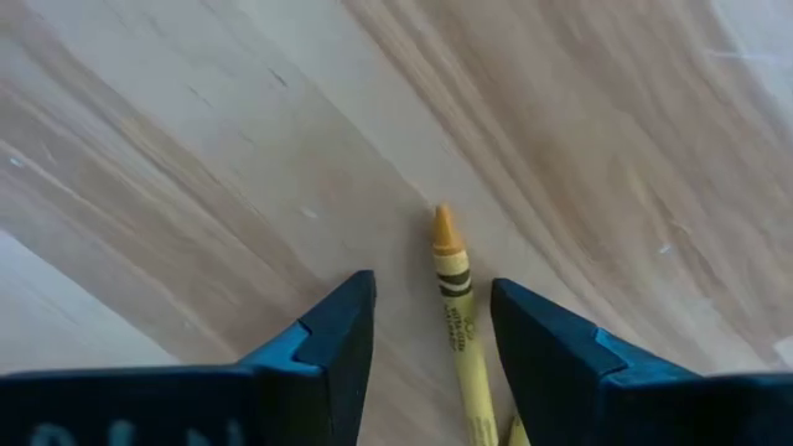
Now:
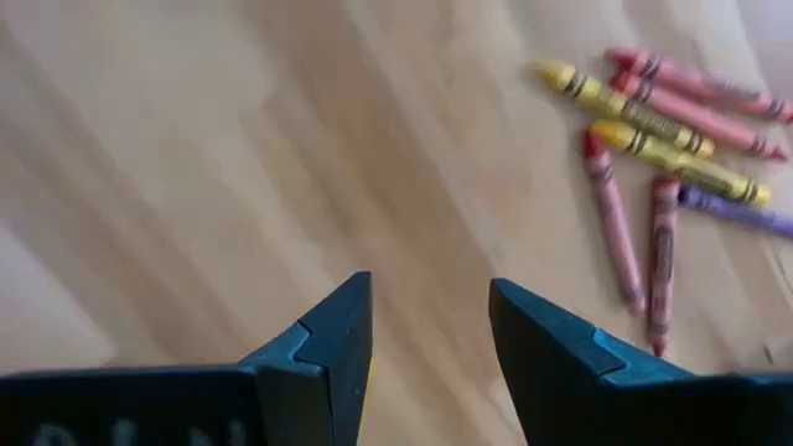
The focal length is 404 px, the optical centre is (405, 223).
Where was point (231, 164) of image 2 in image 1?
[292, 32]
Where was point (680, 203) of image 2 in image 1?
out of view
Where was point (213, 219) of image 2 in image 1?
[283, 143]
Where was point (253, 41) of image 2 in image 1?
out of view
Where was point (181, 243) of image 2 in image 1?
[241, 193]
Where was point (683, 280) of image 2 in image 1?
out of view
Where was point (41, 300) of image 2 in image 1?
[72, 313]
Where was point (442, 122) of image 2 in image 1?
out of view
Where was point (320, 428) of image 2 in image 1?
on the gripper
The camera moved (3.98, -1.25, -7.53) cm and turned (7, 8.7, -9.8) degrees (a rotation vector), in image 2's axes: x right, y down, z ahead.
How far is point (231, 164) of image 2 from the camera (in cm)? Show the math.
In image 1: (292, 32)
Lens distortion: small
Without the rotation = (292, 32) rotated by (-7, -8.7, 9.8) degrees = (261, 60)
Shift in y = 60 − 164 = -104 px
Pixels from centre = 60 − 223 = -163 px
Depth = (focal length × move down − pixels from centre × move ahead) / shift = (404 × (-1.25) − (-163) × (-7.53)) / (-104) = (-505 − 1227.39) / (-104) = -1732.39 / (-104) = 16.7 cm
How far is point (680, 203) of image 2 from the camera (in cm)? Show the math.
In image 1: out of view, so can't triangulate
Depth by eye ≈ 18.4 cm
